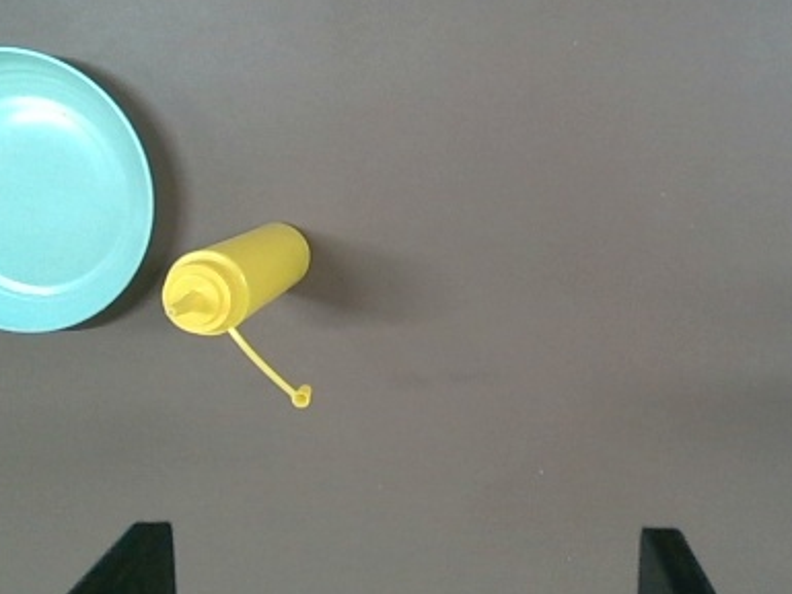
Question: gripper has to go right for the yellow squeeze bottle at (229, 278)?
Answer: Nope

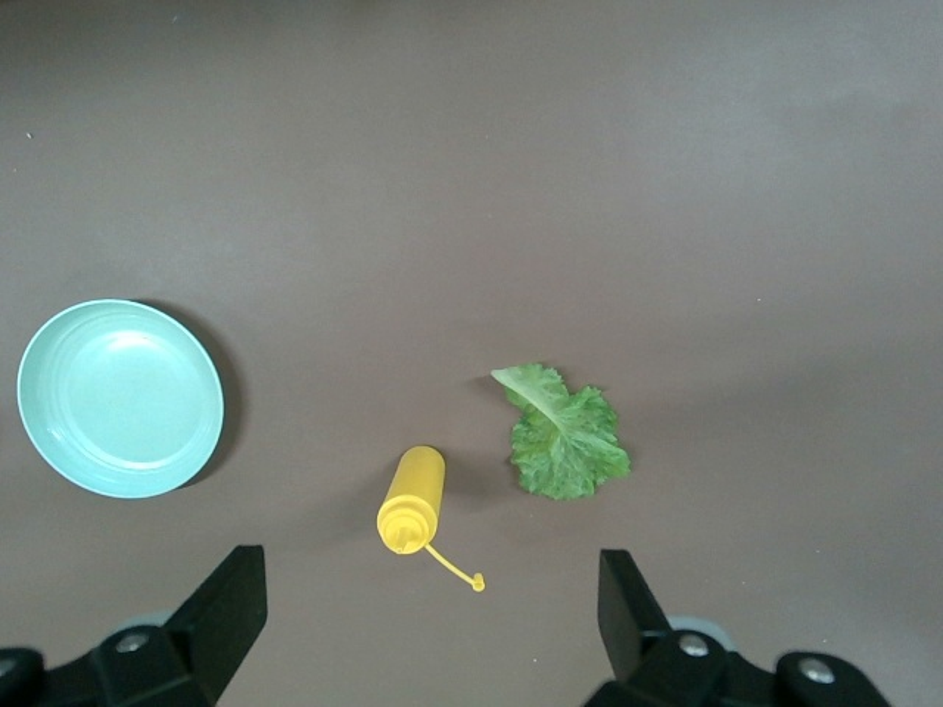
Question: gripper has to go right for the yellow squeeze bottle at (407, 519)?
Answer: Nope

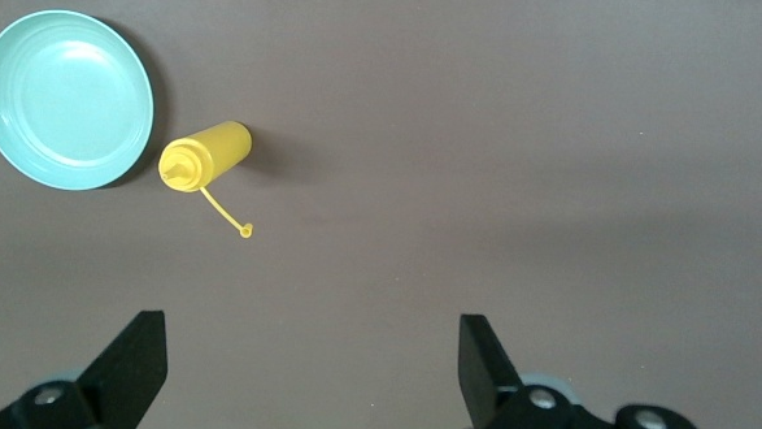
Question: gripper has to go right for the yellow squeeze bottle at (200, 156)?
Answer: Nope

